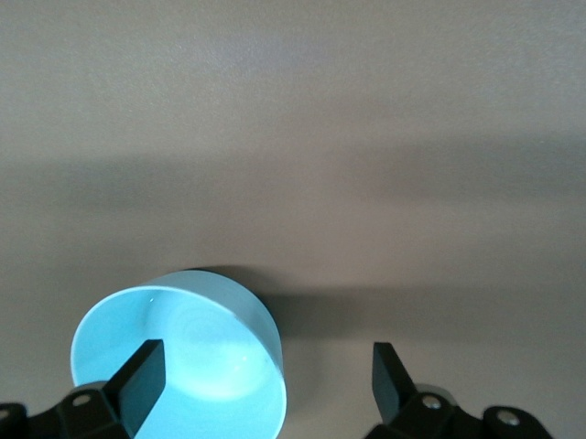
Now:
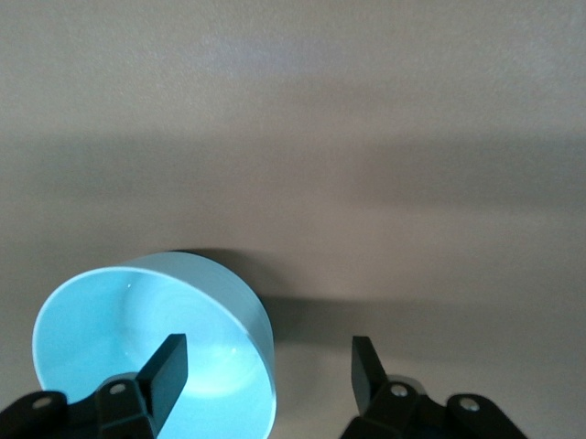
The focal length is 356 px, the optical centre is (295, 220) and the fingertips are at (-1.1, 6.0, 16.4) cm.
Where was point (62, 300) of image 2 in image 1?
[93, 322]
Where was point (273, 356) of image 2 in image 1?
[283, 356]
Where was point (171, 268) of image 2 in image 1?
[186, 284]
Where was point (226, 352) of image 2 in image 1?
[239, 358]
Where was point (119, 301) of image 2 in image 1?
[143, 318]
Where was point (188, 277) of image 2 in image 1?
[201, 291]
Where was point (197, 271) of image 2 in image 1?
[210, 285]
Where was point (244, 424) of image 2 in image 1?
[257, 424]
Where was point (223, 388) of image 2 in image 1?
[237, 391]
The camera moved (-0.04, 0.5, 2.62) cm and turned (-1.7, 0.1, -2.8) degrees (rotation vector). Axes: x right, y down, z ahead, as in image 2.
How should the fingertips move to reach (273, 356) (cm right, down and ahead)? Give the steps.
Match in image 1: (283, 356)
Lens distortion: small, but the point shifts too little to triangulate reliably
Estimated depth ≈ 17.0 cm
Right of the camera = (x − centre x) × depth ÷ focal length = (273 − 295) × 17.0 ÷ 356 = -1.1 cm
Down from the camera = (y − centre y) × depth ÷ focal length = (356 − 220) × 17.0 ÷ 356 = 6.5 cm
From the fingertips = (right, down, depth) − fingertips = (-1.1, 6.5, 17.0) − (-1.1, 6.0, 16.4) = (0.0, 0.5, 0.6) cm
Is that point where the fingertips would close? maybe
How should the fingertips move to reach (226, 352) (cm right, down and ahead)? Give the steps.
Match in image 1: (239, 358)
Lens distortion: small
Corrected for the turn = (239, 358) rotated by (1.7, -0.1, 2.8) degrees = (233, 343)
Shift in y = 343 − 352 = -9 px, too small to triangulate
Estimated depth ≈ 19.8 cm
Right of the camera = (x − centre x) × depth ÷ focal length = (226 − 295) × 19.8 ÷ 356 = -3.8 cm
Down from the camera = (y − centre y) × depth ÷ focal length = (352 − 220) × 19.8 ÷ 356 = 7.3 cm
From the fingertips = (right, down, depth) − fingertips = (-3.8, 7.3, 19.8) − (-1.1, 6.0, 16.4) = (-2.7, 1.3, 3.4) cm
Is that point where the fingertips would close? no
